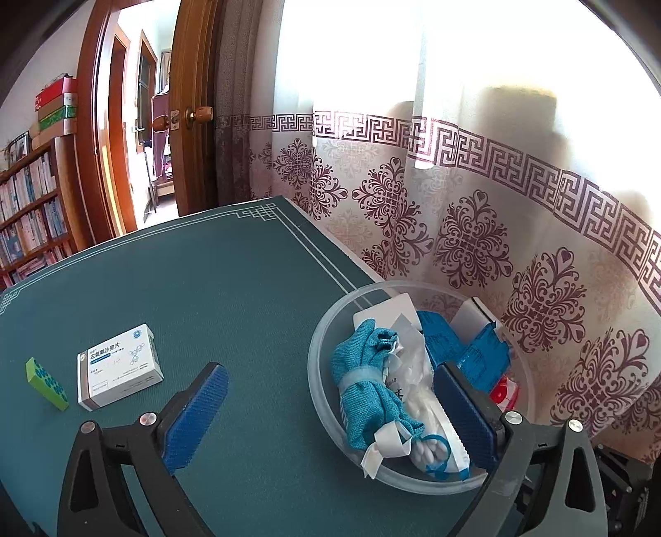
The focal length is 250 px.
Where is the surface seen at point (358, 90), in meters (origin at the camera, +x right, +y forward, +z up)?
(0.042, 0.309, 0.315)

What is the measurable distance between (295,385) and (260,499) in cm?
10.6

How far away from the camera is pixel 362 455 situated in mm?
138

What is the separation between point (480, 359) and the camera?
17.6 cm

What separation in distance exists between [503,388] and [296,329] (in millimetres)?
218

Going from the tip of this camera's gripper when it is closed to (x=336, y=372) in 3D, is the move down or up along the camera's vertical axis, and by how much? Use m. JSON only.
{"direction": "down", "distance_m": 0.027}

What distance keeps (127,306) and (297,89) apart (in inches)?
23.68

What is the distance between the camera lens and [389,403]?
0.148 metres

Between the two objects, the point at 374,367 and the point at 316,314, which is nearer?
the point at 374,367

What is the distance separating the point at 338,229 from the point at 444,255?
0.664 ft

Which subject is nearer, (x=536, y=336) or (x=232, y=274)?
(x=536, y=336)

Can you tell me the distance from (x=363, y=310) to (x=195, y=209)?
68.9cm

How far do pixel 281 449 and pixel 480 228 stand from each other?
33.0 centimetres

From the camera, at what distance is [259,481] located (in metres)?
0.143

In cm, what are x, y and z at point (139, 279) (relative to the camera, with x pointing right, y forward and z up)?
(-27.7, 29.0, 1.7)

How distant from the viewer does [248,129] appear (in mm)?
747

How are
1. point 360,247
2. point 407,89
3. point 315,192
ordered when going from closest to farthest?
1. point 407,89
2. point 315,192
3. point 360,247

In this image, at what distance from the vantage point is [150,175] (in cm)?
224.6

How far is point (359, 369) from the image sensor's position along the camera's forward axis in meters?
0.172

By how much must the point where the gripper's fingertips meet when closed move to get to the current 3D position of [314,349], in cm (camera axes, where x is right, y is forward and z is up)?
(-1.5, 7.5, -1.3)

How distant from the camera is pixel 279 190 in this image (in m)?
0.664

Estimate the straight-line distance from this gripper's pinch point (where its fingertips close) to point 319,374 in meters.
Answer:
0.064

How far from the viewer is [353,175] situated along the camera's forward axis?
0.395 metres

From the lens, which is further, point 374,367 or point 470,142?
point 470,142

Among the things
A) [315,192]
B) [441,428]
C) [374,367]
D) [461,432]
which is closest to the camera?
[461,432]

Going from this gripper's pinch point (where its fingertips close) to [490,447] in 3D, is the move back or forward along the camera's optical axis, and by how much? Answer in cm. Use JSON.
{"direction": "back", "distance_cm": 7.5}

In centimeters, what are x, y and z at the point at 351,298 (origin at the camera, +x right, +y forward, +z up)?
(2.0, 25.5, -0.8)
